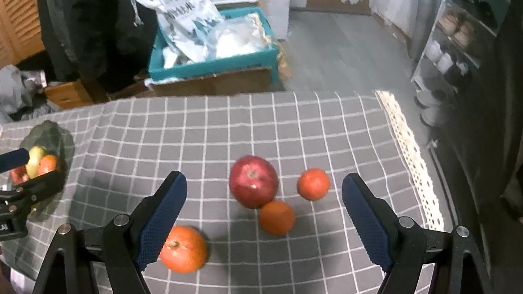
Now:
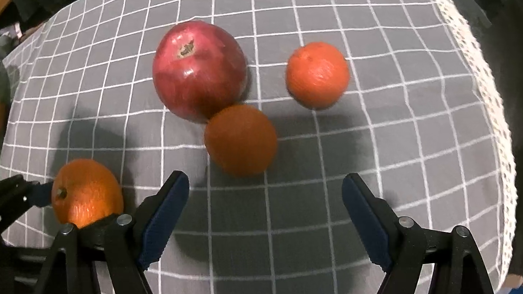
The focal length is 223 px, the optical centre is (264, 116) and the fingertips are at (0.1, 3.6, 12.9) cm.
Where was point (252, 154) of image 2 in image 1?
[283, 225]
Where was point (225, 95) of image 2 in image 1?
[270, 197]
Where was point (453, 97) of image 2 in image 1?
[393, 186]
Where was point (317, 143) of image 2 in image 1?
[313, 217]
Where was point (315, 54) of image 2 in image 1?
[313, 176]
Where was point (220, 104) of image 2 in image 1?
[267, 201]
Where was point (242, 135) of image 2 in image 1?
[279, 215]
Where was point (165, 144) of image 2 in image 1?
[230, 218]
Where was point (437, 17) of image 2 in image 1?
[391, 134]
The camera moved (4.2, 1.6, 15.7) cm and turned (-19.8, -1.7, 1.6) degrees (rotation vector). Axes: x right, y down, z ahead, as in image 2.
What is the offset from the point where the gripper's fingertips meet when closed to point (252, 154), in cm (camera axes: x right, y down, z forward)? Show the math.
In image 1: (283, 225)
Lens distortion: too large to triangulate
Depth by eye ≈ 12.3 cm
Right of the camera = (x - centre x) × depth / focal length = (252 - 264) × 12.3 / 223 = -0.7 cm
Down from the camera = (y - centre y) × depth / focal length = (154 - 116) × 12.3 / 223 = 2.1 cm
From the fingertips = (right, down, depth) - fingertips = (-0.7, 2.1, 12.3) - (0.1, 3.6, 12.9) = (-0.8, -1.5, -0.6) cm
Is that point where the fingertips would close? maybe
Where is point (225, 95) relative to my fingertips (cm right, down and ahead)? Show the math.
In image 1: (270, 197)
Lens distortion: small
With the camera's turn undone = (270, 197) rotated by (19.8, 1.7, -1.6) degrees = (277, 116)
Shift in x = 277 - 225 = 52 px
Pixels from centre = 277 - 264 = 13 px
Depth = (focal length × move right - pixels from centre × move ahead) / shift = (223 × 4.2 - 13 × 15.7) / 52 = (936.6 - 204.1) / 52 = 732.5 / 52 = 14.1 cm
Right of the camera = (x - centre x) × depth / focal length = (225 - 264) × 14.1 / 223 = -2.5 cm
Down from the camera = (y - centre y) × depth / focal length = (95 - 116) × 14.1 / 223 = -1.3 cm
From the fingertips = (right, down, depth) - fingertips = (-2.5, -1.3, 14.1) - (0.1, 3.6, 12.9) = (-2.6, -4.9, 1.2) cm
Is that point where the fingertips would close? no
